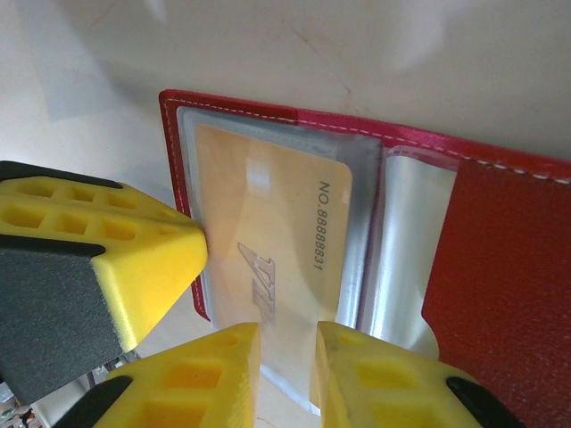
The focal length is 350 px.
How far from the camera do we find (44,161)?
0.27 meters

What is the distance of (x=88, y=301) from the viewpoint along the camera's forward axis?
3.71 inches

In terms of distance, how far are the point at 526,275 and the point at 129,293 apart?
0.312 feet

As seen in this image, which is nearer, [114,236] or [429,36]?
[429,36]

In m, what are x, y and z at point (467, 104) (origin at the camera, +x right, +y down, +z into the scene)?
(0.035, -0.021, 0.067)

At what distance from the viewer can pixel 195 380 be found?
7.3 cm

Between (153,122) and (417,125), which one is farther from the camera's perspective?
(153,122)

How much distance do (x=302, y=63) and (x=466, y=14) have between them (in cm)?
3.8

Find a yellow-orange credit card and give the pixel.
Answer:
[268,232]

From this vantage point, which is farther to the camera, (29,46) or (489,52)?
(29,46)

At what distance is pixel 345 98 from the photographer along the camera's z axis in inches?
3.26

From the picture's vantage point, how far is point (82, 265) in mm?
89

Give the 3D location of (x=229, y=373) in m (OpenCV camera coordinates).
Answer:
(-0.010, 0.030, 0.065)

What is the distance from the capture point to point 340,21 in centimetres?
7.7

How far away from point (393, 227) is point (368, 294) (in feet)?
0.07

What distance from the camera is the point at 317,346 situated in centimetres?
8.9

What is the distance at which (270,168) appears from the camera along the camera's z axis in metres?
0.09

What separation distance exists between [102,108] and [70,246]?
0.10 metres
